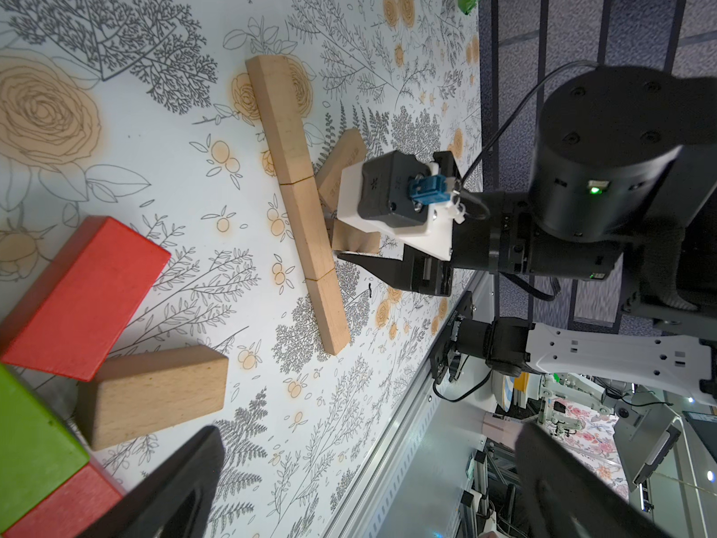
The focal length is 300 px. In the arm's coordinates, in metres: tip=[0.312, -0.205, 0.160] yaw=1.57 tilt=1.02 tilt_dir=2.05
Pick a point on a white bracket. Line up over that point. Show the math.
White bracket: pixel (433, 227)
Going straight down, the gripper lands at: (189, 361)
Error right in the image ≈ 0.100 m
Error up in the image ≈ 0.067 m
Image right, in the arm's axes = (cos(yaw), sin(yaw)) = (cos(1.57), sin(1.57)) = (0.001, 1.000)
Image up, in the arm's axes = (-sin(yaw), cos(yaw)) = (-1.000, 0.001)
Move = error right × image right + error up × image up = 0.100 × (0.001, 1.000) + 0.067 × (-1.000, 0.001) = (-0.067, 0.100) m
Goal = tip + move = (0.312, -0.205) + (-0.067, 0.100) = (0.245, -0.105) m
Length of the move = √((-0.067)² + 0.100²) = 0.120 m
Lined up already (within 0.02 m)? 0.120 ≥ 0.02, so no
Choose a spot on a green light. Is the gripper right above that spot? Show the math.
Green light: pixel (596, 189)
Going straight down, the gripper lands at: (189, 361)
Error right in the image ≈ 0.107 m
Error up in the image ≈ 0.081 m
Image right, in the arm's axes = (cos(yaw), sin(yaw)) = (cos(1.57), sin(1.57)) = (0.001, 1.000)
Image up, in the arm's axes = (-sin(yaw), cos(yaw)) = (-1.000, 0.001)
Move = error right × image right + error up × image up = 0.107 × (0.001, 1.000) + 0.081 × (-1.000, 0.001) = (-0.081, 0.107) m
Goal = tip + move = (0.312, -0.205) + (-0.081, 0.107) = (0.231, -0.098) m
Length of the move = √((-0.081)² + 0.107²) = 0.134 m
Lined up (within 0.02 m)? 0.134 ≥ 0.02, so no
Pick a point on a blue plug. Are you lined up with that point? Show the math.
Blue plug: pixel (424, 191)
Going straight down, the gripper lands at: (189, 361)
Error right in the image ≈ 0.070 m
Error up in the image ≈ 0.082 m
Image right, in the arm's axes = (cos(yaw), sin(yaw)) = (cos(1.57), sin(1.57)) = (0.001, 1.000)
Image up, in the arm's axes = (-sin(yaw), cos(yaw)) = (-1.000, 0.001)
Move = error right × image right + error up × image up = 0.070 × (0.001, 1.000) + 0.082 × (-1.000, 0.001) = (-0.082, 0.070) m
Goal = tip + move = (0.312, -0.205) + (-0.082, 0.070) = (0.230, -0.135) m
Length of the move = √((-0.082)² + 0.070²) = 0.108 m
Lined up (within 0.02 m)? 0.108 ≥ 0.02, so no
